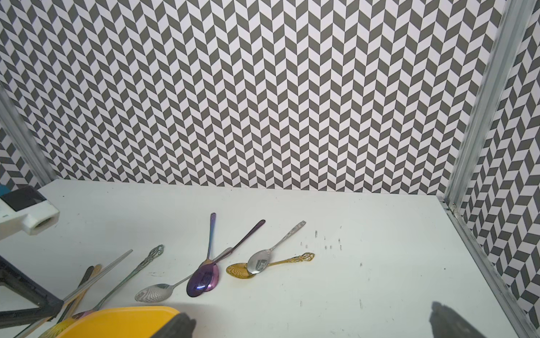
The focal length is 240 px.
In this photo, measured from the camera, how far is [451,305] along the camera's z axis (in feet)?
1.165

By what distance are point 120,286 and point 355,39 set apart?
615 millimetres

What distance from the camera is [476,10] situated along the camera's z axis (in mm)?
422

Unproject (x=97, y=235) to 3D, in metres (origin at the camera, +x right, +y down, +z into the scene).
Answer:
(-0.358, 0.132, 0.552)

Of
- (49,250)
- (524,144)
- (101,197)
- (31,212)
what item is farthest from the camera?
(101,197)

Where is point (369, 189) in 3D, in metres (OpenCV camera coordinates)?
(0.278, 0.054, 0.640)

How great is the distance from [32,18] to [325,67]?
0.646 metres

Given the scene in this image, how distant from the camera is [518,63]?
0.414 metres

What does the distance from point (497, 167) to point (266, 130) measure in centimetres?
51.4

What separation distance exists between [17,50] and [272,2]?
61.1 cm

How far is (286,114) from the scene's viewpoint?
0.594m

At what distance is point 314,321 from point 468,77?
54.2 centimetres

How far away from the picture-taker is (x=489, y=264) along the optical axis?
46.2 centimetres

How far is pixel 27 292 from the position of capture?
0.969 feet

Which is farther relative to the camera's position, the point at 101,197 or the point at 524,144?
the point at 101,197

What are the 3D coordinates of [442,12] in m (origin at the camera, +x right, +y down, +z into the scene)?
(0.325, -0.274, 0.436)

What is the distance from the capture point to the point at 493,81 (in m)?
0.456

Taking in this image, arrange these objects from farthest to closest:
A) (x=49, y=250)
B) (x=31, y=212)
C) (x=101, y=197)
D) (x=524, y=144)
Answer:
1. (x=101, y=197)
2. (x=49, y=250)
3. (x=524, y=144)
4. (x=31, y=212)

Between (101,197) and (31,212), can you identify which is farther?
(101,197)

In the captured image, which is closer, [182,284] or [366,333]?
[366,333]

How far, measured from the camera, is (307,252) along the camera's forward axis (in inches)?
18.44

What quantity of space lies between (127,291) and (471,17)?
0.769 metres

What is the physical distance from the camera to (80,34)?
23.61 inches
